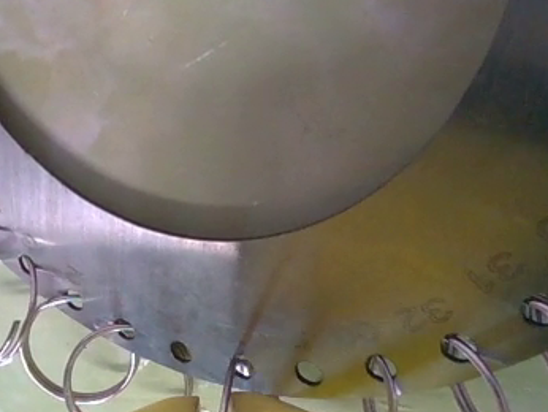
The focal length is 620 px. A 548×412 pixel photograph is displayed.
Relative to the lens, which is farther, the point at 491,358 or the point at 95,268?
the point at 95,268

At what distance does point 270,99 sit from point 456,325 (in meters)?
0.038

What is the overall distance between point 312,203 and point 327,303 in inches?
0.58

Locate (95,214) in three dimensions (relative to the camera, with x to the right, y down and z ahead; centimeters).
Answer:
(-3.0, 0.1, 10.0)

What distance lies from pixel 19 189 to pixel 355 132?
61mm

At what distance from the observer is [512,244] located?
0.247ft

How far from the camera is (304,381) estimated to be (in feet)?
0.320

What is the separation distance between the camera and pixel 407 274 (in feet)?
0.271

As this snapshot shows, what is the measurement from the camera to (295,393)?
3.91 inches

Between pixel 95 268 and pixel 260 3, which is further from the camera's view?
pixel 95 268

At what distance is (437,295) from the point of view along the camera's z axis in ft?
0.269

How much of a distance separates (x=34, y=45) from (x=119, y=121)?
1.9cm

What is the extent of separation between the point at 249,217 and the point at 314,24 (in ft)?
0.098

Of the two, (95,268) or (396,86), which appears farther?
(95,268)

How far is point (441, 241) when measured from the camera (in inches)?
3.10

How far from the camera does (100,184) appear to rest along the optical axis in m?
0.101

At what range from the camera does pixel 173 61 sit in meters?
0.086

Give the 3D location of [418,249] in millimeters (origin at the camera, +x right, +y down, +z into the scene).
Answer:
(18, 5, 80)

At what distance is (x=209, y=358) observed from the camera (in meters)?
0.103

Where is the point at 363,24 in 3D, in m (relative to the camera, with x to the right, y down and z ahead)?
(0.010, -0.021, 0.074)
